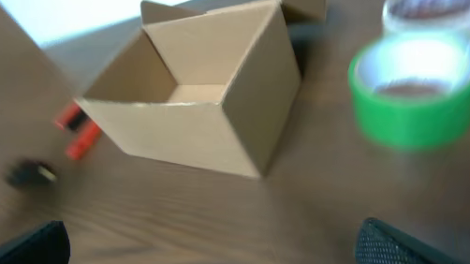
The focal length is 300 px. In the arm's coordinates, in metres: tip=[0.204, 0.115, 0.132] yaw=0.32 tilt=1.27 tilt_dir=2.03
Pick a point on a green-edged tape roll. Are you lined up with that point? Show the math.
Green-edged tape roll: at (404, 123)
Spot straight below the gripper: below the image
Offset right in the image ≈ 0.107 m
Offset up in the image ≈ 0.123 m
Image right, in the arm's axes = (cos(yaw), sin(yaw)) = (cos(0.32), sin(0.32)) = (0.949, 0.315)
Image up, in the arm's axes = (-sin(yaw), cos(yaw)) = (-0.315, 0.949)
Move = offset right × image right + offset up × image up = 0.107 × (0.949, 0.315) + 0.123 × (-0.315, 0.949) = (0.063, 0.150) m
New position = tip + move = (0.204, 0.115) + (0.063, 0.150) = (0.267, 0.265) m
Length of the move = √(0.063² + 0.150²) = 0.163 m
Lined up (within 0.02 m)? 0.163 ≥ 0.02, so no
